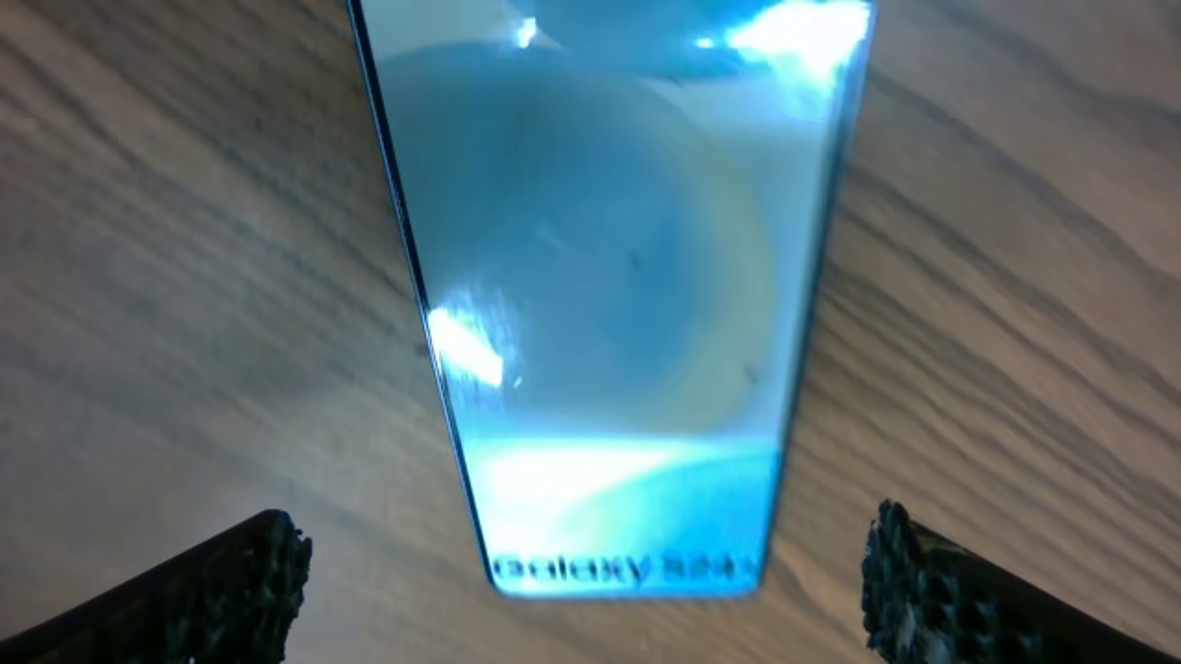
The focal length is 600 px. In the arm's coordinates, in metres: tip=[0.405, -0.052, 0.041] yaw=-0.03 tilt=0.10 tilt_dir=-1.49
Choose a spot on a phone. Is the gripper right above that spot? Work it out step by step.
Phone: at (613, 131)
Where the gripper would land: (586, 401)
Error right in the image ≈ 0.004 m
Error up in the image ≈ 0.056 m
Image right, in the arm's axes = (cos(yaw), sin(yaw)) = (cos(-0.03), sin(-0.03)) = (1.000, -0.030)
Image up, in the arm's axes = (-sin(yaw), cos(yaw)) = (0.030, 1.000)
Move = error right × image right + error up × image up = 0.004 × (1.000, -0.030) + 0.056 × (0.030, 1.000) = (0.006, 0.056) m
Goal = tip + move = (0.405, -0.052) + (0.006, 0.056) = (0.411, 0.004) m
Distance to move = √(0.006² + 0.056²) = 0.056 m
Lined up (within 0.02 m)? 0.056 ≥ 0.02, so no
